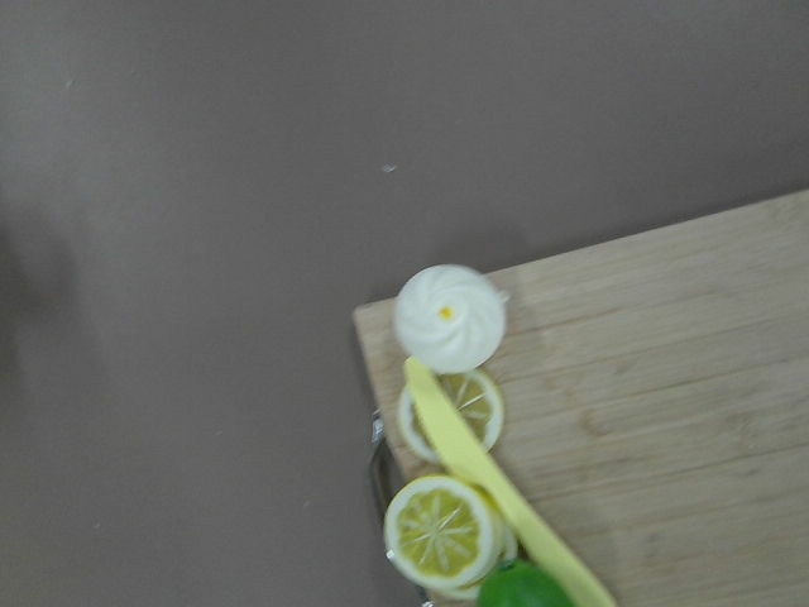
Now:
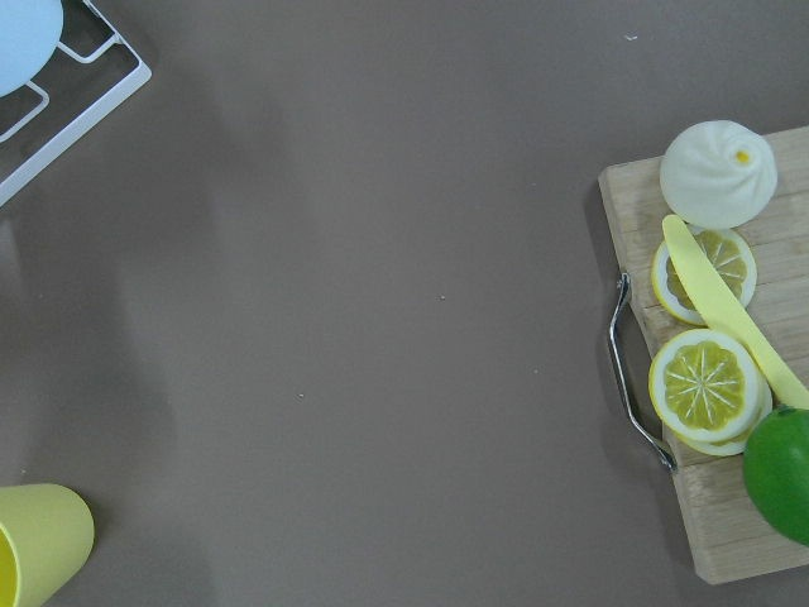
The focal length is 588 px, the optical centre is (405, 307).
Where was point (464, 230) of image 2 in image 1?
[238, 373]
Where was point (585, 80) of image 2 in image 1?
[347, 215]
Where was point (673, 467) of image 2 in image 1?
[427, 600]
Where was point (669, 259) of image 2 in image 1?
[413, 401]
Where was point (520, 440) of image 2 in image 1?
[294, 575]
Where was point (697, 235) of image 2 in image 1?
[441, 376]
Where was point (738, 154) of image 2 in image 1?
[443, 311]
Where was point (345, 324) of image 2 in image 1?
[136, 468]
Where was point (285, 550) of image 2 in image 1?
out of view
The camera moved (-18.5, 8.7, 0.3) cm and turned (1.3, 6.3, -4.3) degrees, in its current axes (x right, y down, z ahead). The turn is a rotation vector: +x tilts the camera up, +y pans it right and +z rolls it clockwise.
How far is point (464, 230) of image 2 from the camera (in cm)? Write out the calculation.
Match in image 1: (238, 373)
Lens distortion: small
Without the rotation = (238, 373) rotated by (-1.3, -6.3, 4.3) degrees = (160, 374)
Shift in x = 160 - 464 = -304 px
Pixels from centre = 160 - 405 = -245 px
Depth = (focal length * move right - pixels from centre * move ahead) / shift = (588 * (-18.5) - (-245) * 0.3) / (-304) = (-10878 - (-73.5)) / (-304) = -10804.5 / (-304) = 35.5 cm
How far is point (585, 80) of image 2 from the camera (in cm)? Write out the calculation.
Match in image 1: (347, 215)
Lens distortion: small
Without the rotation = (347, 215) rotated by (-1.3, -6.3, 4.3) degrees = (288, 221)
Shift in x = 288 - 585 = -297 px
Pixels from centre = 288 - 405 = -117 px
Depth = (focal length * move right - pixels from centre * move ahead) / shift = (588 * (-18.5) - (-117) * 0.3) / (-297) = (-10878 - (-35.1)) / (-297) = -10842.9 / (-297) = 36.5 cm
